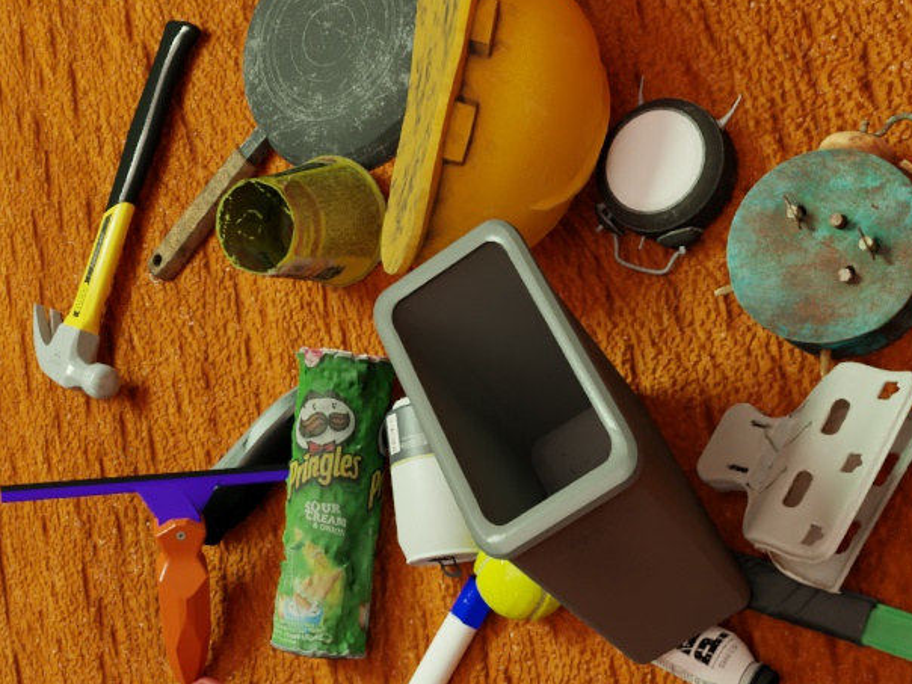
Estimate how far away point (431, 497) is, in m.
0.941
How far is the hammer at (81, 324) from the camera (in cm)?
117.4
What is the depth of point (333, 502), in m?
0.971
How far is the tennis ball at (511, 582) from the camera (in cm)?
93.2
